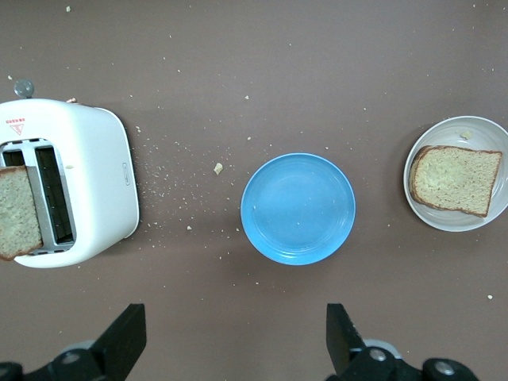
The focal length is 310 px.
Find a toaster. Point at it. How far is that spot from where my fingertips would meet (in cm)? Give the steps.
Where the fingertips would meet: pixel (237, 310), depth ≈ 16.4 cm
Toaster: pixel (71, 146), depth ≈ 38.4 cm
Ahead = object depth - fingertip depth = 38.4 - 16.4 = 22.0 cm
Right of the fingertips ≈ -22.2 cm
Down from the fingertips ≈ -12.2 cm
Straight-line distance = sqrt(ahead^2 + right^2 + down^2) = sqrt(22.0^2 + (-22.2)^2 + (-12.2)^2) = 33.6 cm
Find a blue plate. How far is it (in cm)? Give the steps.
Location: (298, 206)
Edge pixels: (240, 209), (355, 209)
Span in the image = 355 - 240 = 115 px
Physical span ≈ 19.7 cm
Distance from the camera = focal length * physical span / span in the image = 310 * 19.7 / 115 = 53.1 cm
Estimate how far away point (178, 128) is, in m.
0.53
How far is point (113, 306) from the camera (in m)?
0.59
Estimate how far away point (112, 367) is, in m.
0.12
